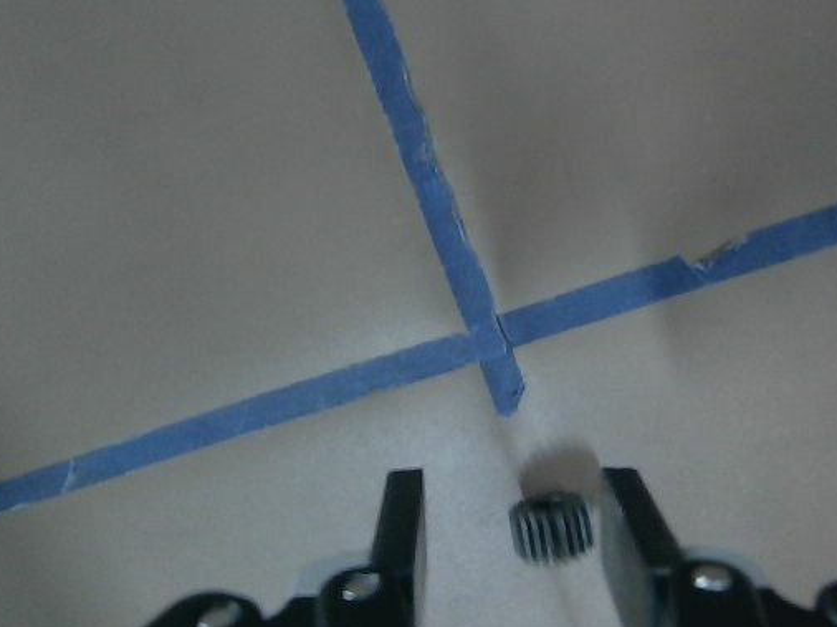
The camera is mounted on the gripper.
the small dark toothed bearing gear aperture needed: 0.02 meters
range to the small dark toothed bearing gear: 0.21 meters
